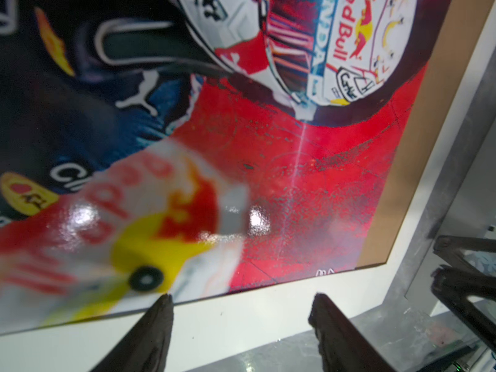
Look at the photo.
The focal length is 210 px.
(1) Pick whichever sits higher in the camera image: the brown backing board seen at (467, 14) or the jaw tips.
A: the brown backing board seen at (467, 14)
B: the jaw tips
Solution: A
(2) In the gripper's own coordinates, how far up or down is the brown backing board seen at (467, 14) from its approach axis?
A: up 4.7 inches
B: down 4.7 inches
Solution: A
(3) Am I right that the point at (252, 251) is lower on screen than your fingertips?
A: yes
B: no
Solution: B
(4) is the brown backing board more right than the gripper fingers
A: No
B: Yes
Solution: B
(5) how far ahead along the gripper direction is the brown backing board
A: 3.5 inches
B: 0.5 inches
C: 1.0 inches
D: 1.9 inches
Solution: A
